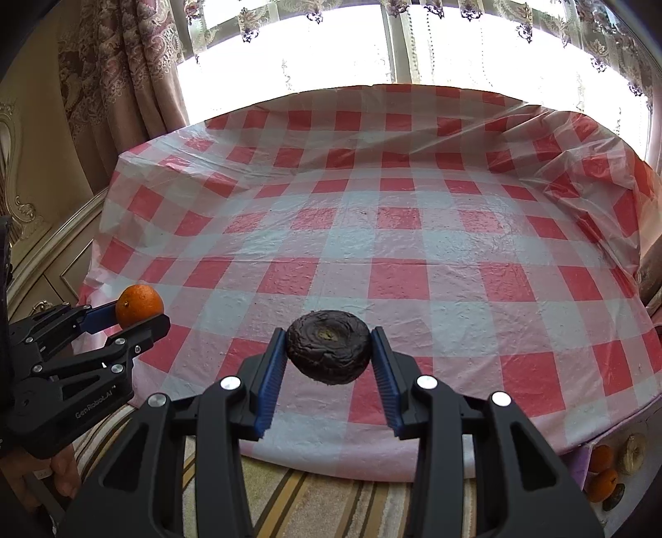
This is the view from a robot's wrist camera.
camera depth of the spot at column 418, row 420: 6 cm.
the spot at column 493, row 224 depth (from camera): 28 cm.
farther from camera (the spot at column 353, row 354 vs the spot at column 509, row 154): The spot at column 509, row 154.
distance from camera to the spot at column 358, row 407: 16 cm.
